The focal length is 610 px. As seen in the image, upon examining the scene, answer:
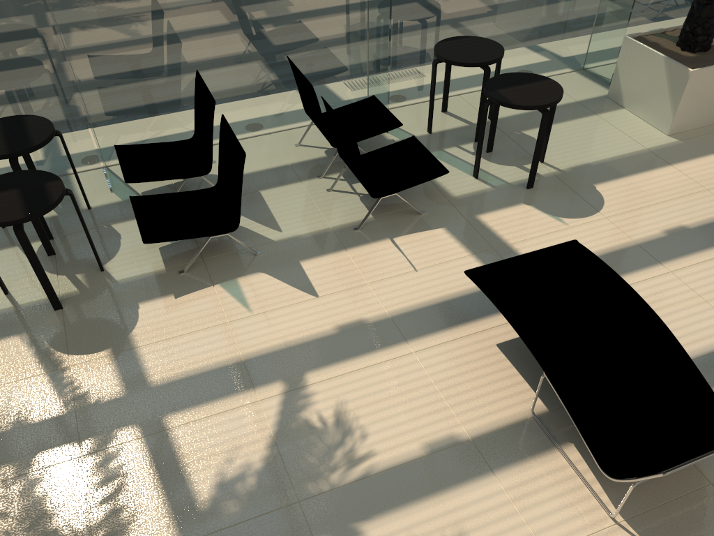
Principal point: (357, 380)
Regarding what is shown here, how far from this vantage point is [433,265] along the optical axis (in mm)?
4943

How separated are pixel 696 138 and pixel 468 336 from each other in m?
3.91

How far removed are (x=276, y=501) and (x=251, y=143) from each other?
426cm

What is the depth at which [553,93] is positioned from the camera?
5247 millimetres

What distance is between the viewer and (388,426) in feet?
12.7

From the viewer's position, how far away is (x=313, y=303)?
465 centimetres

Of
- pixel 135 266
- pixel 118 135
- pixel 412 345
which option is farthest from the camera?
pixel 118 135

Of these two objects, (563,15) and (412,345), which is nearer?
(412,345)

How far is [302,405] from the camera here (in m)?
3.99

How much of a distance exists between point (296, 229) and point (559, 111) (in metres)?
3.50

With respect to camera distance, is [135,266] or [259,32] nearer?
[135,266]

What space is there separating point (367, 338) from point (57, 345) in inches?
88.1

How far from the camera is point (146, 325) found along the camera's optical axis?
14.8 feet

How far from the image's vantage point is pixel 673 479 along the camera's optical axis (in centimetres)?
358

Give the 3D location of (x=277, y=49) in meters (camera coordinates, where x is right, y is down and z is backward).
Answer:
(-0.77, -3.20, -5.88)

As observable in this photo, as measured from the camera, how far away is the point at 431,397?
4019mm

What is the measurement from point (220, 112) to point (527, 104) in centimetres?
299

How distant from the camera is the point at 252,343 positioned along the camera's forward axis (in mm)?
4372

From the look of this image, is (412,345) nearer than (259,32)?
Yes

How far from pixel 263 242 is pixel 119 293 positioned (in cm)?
125

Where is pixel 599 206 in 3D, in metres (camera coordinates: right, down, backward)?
(2.18, -1.57, -5.46)

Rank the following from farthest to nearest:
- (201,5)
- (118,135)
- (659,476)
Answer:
(118,135), (201,5), (659,476)

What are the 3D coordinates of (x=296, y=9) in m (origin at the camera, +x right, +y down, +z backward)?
(-0.57, -3.48, -5.70)
